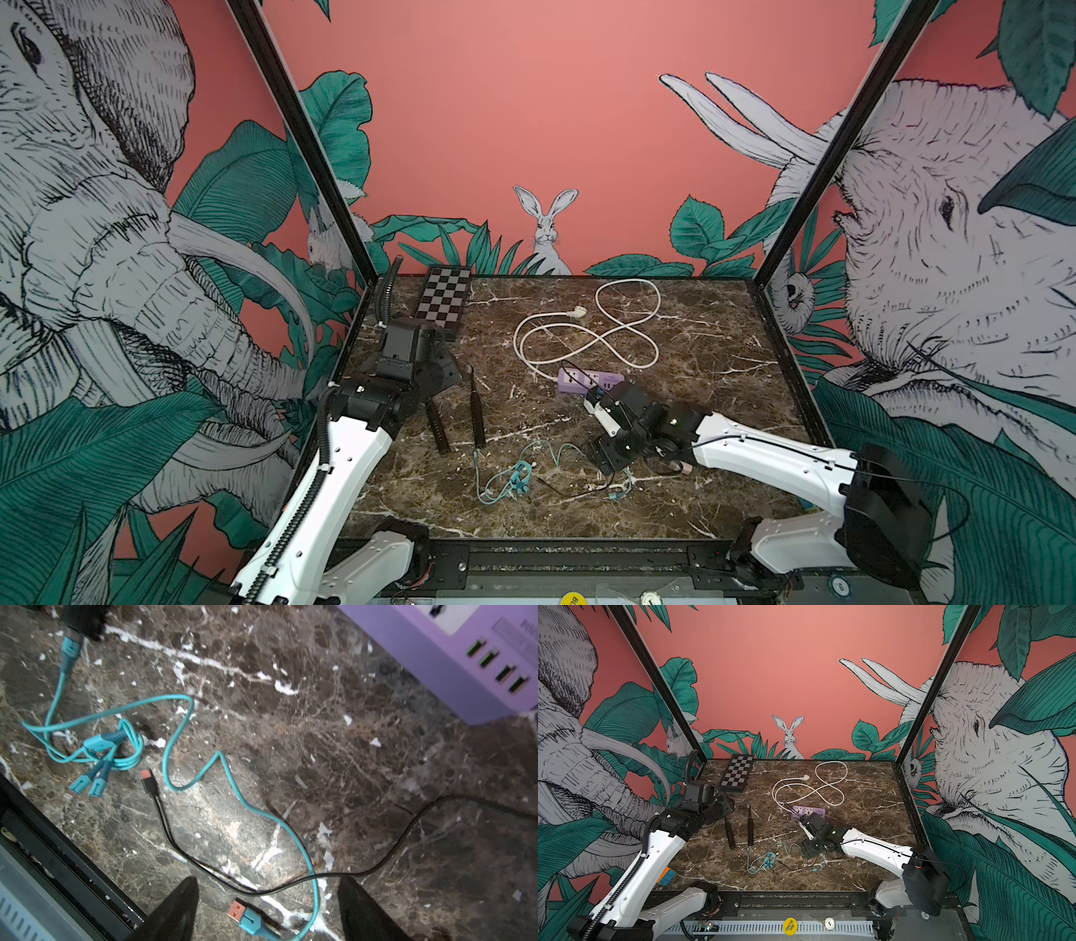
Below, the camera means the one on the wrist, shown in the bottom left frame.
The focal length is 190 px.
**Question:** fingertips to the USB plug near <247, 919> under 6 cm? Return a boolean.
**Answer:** false

